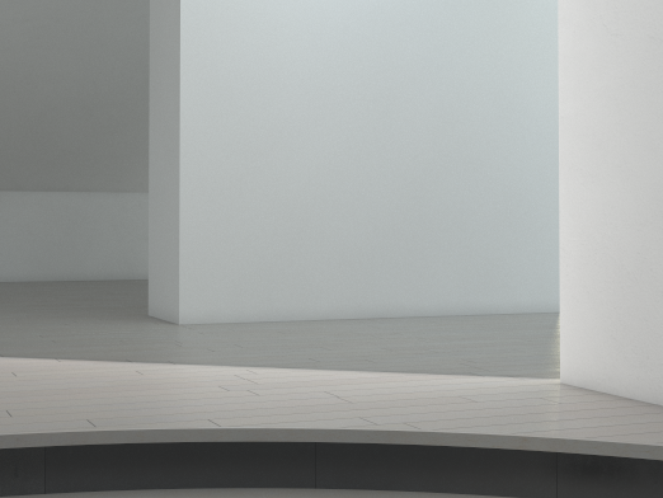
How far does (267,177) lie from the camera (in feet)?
22.3

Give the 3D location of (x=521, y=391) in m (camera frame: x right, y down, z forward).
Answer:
(0.67, 0.50, 4.07)

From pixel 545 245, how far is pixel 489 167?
68 centimetres

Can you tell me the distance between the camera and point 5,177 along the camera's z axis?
10.9 m

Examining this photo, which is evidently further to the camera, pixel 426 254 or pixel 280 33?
pixel 426 254

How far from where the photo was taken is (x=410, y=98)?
720 cm

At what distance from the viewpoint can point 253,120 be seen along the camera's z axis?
22.2 ft

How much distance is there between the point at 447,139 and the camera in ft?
24.0

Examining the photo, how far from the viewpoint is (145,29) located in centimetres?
975

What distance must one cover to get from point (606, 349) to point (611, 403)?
0.27 m

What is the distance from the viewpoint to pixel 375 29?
708 cm

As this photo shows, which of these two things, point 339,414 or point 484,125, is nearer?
point 339,414

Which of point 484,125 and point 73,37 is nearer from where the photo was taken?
point 484,125

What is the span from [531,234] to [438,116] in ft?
3.40

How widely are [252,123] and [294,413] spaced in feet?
11.3

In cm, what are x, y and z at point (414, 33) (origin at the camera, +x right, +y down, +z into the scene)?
(53, -138, 720)

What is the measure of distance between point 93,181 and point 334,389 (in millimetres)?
7714

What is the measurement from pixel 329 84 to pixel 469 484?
13.4 ft

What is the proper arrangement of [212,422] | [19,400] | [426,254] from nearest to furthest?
[212,422]
[19,400]
[426,254]

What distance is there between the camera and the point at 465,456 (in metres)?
3.27

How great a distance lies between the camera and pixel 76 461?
10.6 ft

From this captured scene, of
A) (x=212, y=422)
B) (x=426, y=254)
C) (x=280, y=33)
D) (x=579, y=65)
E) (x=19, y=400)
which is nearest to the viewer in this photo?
(x=212, y=422)

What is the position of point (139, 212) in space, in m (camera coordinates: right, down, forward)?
(-2.01, -0.38, 11.67)
